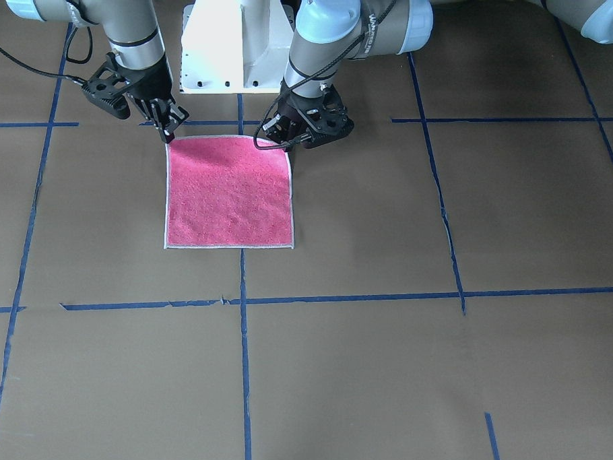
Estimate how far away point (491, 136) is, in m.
1.012
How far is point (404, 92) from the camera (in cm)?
105.7
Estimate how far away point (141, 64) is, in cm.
68.6
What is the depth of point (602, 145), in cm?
101.4
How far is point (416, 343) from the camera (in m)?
0.814
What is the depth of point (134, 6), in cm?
61.3
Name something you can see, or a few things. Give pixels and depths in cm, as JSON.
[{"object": "pink towel grey back", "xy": [222, 190], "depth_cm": 92.3}]
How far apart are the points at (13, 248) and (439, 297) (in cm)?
78.7
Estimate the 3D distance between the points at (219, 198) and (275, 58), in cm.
37.6
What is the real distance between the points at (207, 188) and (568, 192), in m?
0.743
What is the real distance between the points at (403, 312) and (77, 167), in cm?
69.0
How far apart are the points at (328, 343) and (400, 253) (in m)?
0.226
